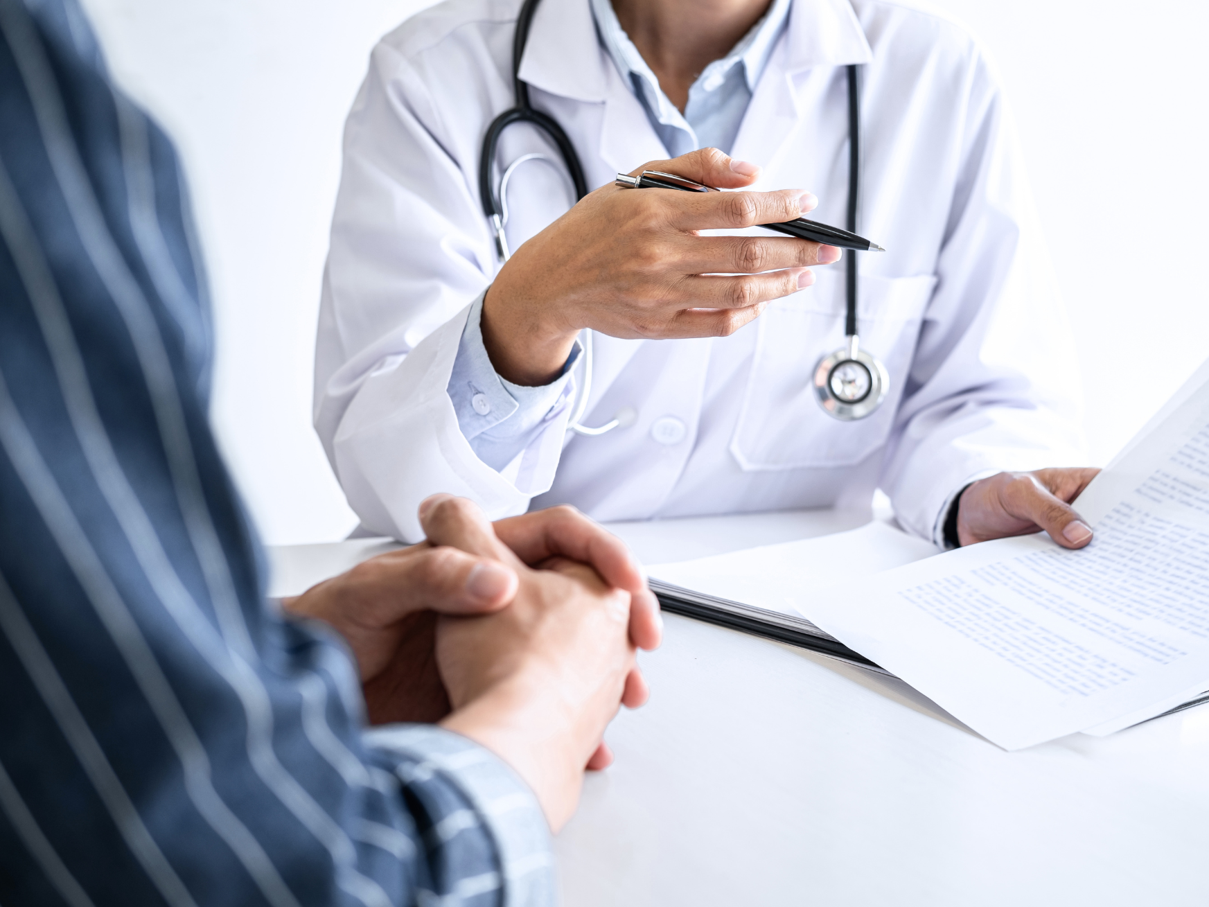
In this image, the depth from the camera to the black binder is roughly 57.8cm.
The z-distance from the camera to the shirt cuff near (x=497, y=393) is 70.1cm.
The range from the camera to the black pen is 62.0cm.
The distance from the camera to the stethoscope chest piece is 81.8cm.
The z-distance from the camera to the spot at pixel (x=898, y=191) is 85.2cm.
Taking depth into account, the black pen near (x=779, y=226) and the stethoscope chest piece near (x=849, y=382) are 21.4cm apart.
